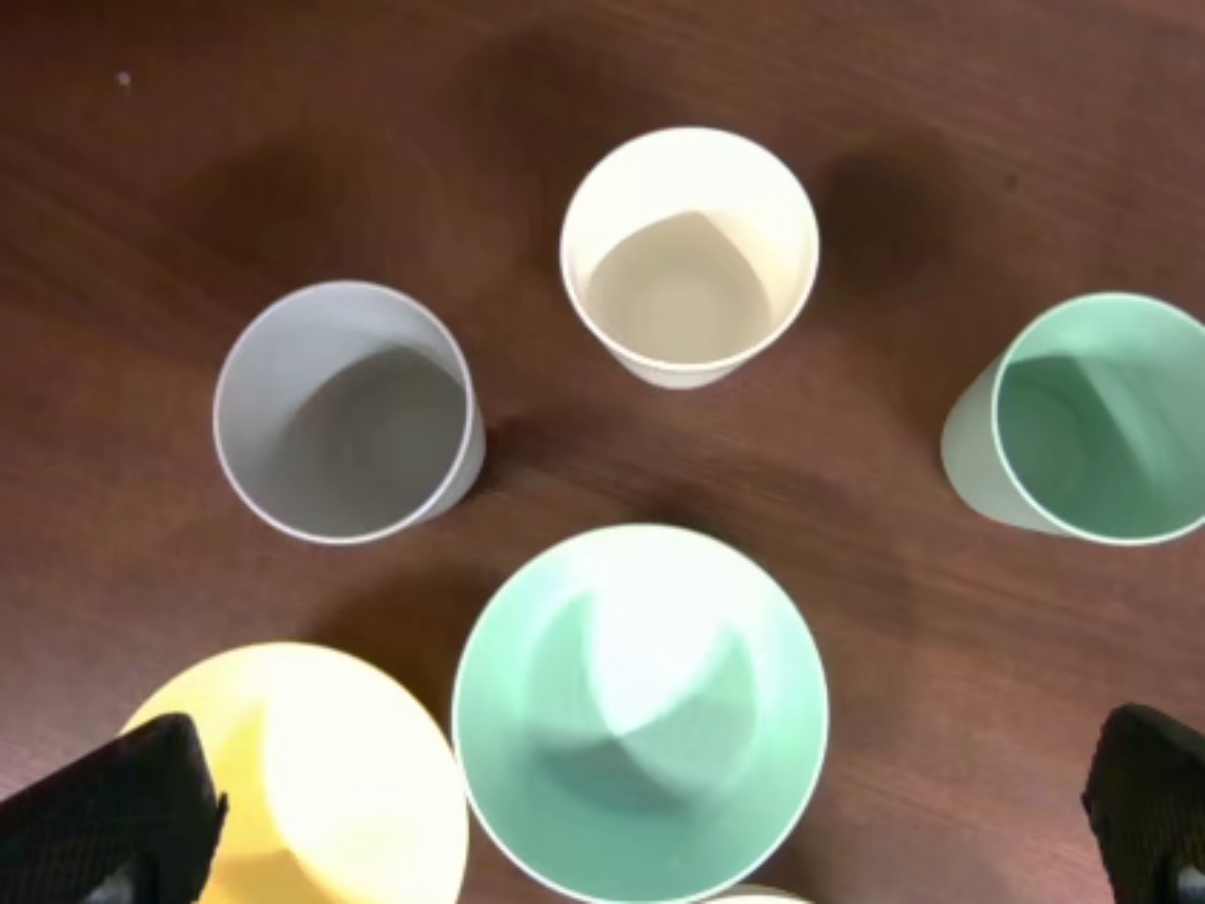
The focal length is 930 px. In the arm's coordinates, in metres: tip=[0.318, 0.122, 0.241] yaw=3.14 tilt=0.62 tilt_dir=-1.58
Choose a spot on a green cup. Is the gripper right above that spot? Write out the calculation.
Green cup: pixel (643, 700)
Spot straight below the gripper: (655, 639)
Error right in the image ≈ -0.004 m
Error up in the image ≈ -0.022 m
Image right, in the arm's axes = (cos(yaw), sin(yaw)) = (cos(3.14), sin(3.14)) = (-1.000, 0.002)
Image up, in the arm's axes = (-sin(yaw), cos(yaw)) = (-0.002, -1.000)
Move = error right × image right + error up × image up = -0.004 × (-1.000, 0.002) + (-0.022) × (-0.002, -1.000) = (0.004, 0.022) m
Target = tip + move = (0.318, 0.122) + (0.004, 0.022) = (0.322, 0.144) m
Length of the move = √(0.004² + 0.022²) = 0.022 m
Lined up (within 0.02 m)? 0.022 ≥ 0.02, so no
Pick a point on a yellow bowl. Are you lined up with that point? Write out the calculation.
Yellow bowl: pixel (328, 749)
Spot straight below the gripper: (655, 639)
Error right in the image ≈ -0.119 m
Error up in the image ≈ -0.040 m
Image right, in the arm's axes = (cos(yaw), sin(yaw)) = (cos(3.14), sin(3.14)) = (-1.000, 0.002)
Image up, in the arm's axes = (-sin(yaw), cos(yaw)) = (-0.002, -1.000)
Move = error right × image right + error up × image up = -0.119 × (-1.000, 0.002) + (-0.040) × (-0.002, -1.000) = (0.119, 0.040) m
Target = tip + move = (0.318, 0.122) + (0.119, 0.040) = (0.437, 0.162) m
Length of the move = √(0.119² + 0.040²) = 0.126 m
Lined up (within 0.02 m)? 0.126 ≥ 0.02, so no
